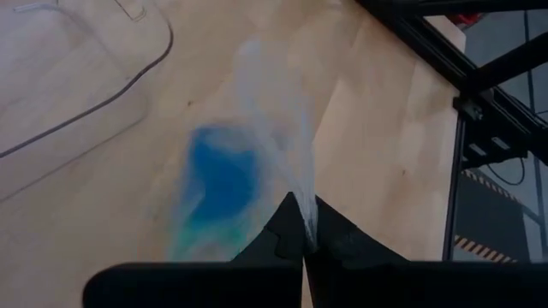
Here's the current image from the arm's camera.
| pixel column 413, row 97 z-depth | 47.0 centimetres. |
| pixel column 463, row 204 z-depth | 161.4 centimetres. |
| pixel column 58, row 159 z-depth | 22.8 centimetres. |
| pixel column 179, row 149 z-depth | 27.4 centimetres. |
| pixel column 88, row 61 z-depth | 26.1 centimetres. |
